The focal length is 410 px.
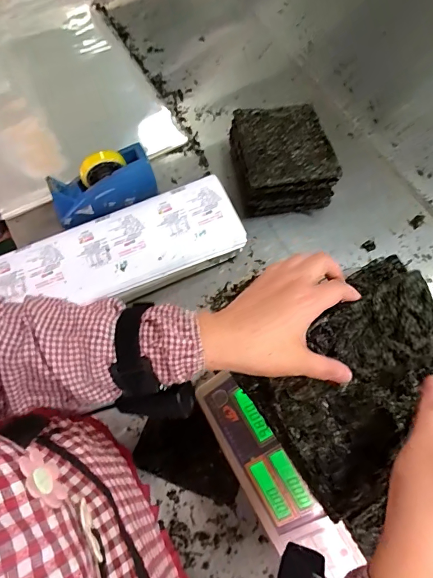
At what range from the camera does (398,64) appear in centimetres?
102.7

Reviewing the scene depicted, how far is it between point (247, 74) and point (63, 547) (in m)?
1.081

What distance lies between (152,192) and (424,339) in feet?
2.011

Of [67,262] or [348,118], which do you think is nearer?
[67,262]

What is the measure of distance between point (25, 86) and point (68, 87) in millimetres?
107

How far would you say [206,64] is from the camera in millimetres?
1023

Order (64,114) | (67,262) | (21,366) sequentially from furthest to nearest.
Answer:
(64,114) → (67,262) → (21,366)

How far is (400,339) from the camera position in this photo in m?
0.390

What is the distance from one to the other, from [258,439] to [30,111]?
1056 millimetres

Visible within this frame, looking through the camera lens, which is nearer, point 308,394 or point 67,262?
point 308,394

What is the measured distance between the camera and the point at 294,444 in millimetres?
379

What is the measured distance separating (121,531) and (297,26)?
3.963 feet

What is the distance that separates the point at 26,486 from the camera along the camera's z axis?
24.6 centimetres

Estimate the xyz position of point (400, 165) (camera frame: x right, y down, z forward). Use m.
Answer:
(0.410, -0.274, 0.912)

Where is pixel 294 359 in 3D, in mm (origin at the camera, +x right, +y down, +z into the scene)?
(66, 60, 349)

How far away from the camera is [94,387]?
0.351m

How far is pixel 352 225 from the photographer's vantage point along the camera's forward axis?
0.832m

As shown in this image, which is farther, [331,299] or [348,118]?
[348,118]

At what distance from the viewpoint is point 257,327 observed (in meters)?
0.344

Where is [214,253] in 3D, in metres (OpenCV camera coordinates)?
(-0.004, -0.066, 0.766)

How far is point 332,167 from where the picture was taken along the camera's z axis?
78.3 cm

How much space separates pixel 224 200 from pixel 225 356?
0.517m

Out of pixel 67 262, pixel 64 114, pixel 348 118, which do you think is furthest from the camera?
pixel 64 114
